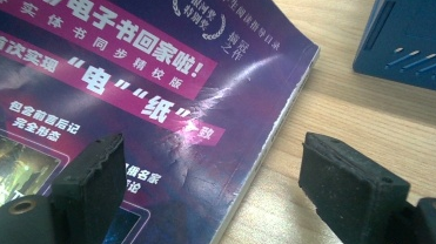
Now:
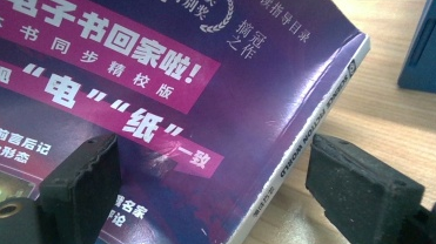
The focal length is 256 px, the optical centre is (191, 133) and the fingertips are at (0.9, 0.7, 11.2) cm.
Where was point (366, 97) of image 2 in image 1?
[324, 79]
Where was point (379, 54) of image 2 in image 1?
[336, 40]
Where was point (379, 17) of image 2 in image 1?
[336, 7]
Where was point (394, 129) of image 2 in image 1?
[349, 109]
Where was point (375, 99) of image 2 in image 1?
[333, 80]
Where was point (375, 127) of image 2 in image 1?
[333, 106]
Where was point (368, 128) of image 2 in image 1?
[326, 107]
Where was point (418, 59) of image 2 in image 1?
[371, 48]
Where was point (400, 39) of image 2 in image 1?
[354, 28]
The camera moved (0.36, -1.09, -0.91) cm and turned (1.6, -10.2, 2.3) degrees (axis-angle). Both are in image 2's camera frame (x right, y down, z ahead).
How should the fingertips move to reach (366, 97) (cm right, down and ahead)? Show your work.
Match in image 1: (324, 79)
Lens distortion: small
Corrected for the turn = (324, 79) rotated by (-1.6, 10.2, -2.3) degrees = (385, 74)
Shift in y = 74 − 97 = -23 px
Pixels from centre = 74 − 133 = -59 px
Depth = (focal length × move down − pixels from centre × move ahead) ÷ shift = (256 × (-1.09) − (-59) × (-0.91)) ÷ (-23) = (-279.04 − 53.69) ÷ (-23) = -332.73 ÷ (-23) = 14.5 cm
Right of the camera = (x − centre x) × depth ÷ focal length = (366 − 191) × 14.5 ÷ 256 = 9.9 cm
Down from the camera = (y − centre y) × depth ÷ focal length = (97 − 133) × 14.5 ÷ 256 = -2.0 cm
From the fingertips = (right, down, depth) − fingertips = (9.9, -2.0, 14.5) − (0.9, 0.7, 11.2) = (9.0, -2.7, 3.3) cm
Between the fingers? no
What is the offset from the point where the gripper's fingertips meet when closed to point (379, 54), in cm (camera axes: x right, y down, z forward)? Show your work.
Match in image 1: (336, 40)
Lens distortion: small
Corrected for the turn = (336, 40) rotated by (-1.6, 10.2, -2.3) degrees = (397, 29)
Shift in y = 29 − 54 = -25 px
Pixels from centre = 29 − 133 = -104 px
Depth = (focal length × move down − pixels from centre × move ahead) ÷ shift = (256 × (-1.09) − (-104) × (-0.91)) ÷ (-25) = (-279.04 − 94.64) ÷ (-25) = -373.68 ÷ (-25) = 14.9 cm
Right of the camera = (x − centre x) × depth ÷ focal length = (379 − 191) × 14.9 ÷ 256 = 10.9 cm
Down from the camera = (y − centre y) × depth ÷ focal length = (54 − 133) × 14.9 ÷ 256 = -4.6 cm
From the fingertips = (right, down, depth) − fingertips = (10.9, -4.6, 14.9) − (0.9, 0.7, 11.2) = (10.0, -5.3, 3.7) cm
Between the fingers? no
